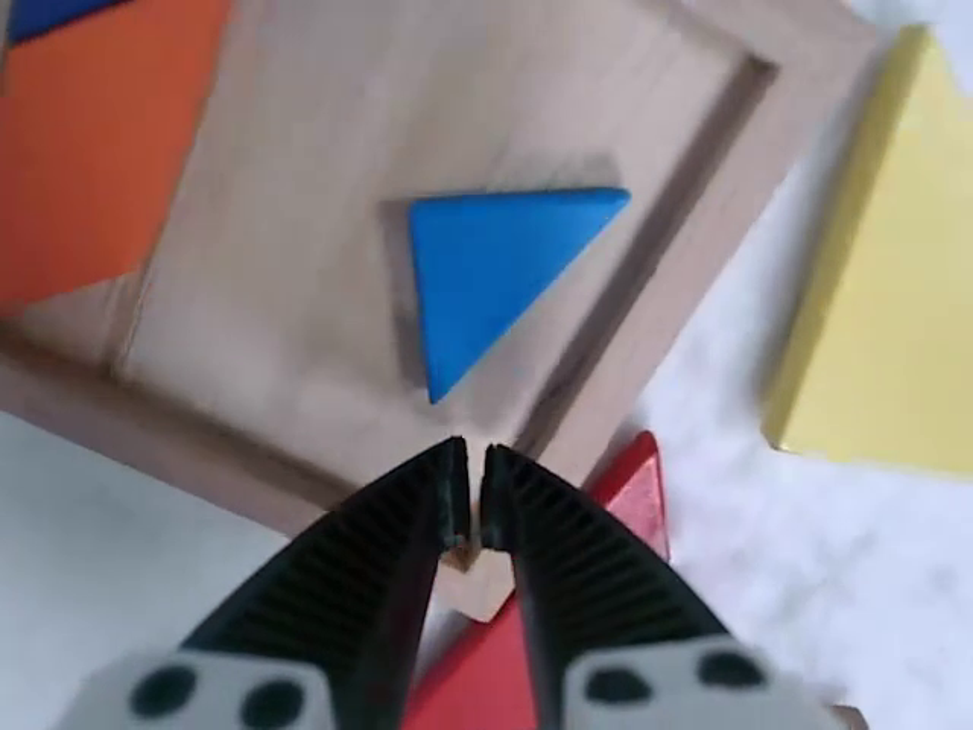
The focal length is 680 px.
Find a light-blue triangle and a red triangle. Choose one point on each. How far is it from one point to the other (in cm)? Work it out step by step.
Light-blue triangle: pixel (488, 266), depth ≈ 11.4 cm
Red triangle: pixel (484, 679), depth ≈ 15.0 cm
Gap across the image ≈ 8.5 cm
Depth gap = 15.0 − 11.4 = 3.6 cm
Total distance = √(gap across the image² + depth gap²) = √(8.5² + 3.6²) = 9.2 cm
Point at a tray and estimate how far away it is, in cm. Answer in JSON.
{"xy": [715, 196], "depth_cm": 11.0}
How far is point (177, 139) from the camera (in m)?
0.106
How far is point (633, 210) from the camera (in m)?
0.117
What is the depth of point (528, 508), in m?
0.108
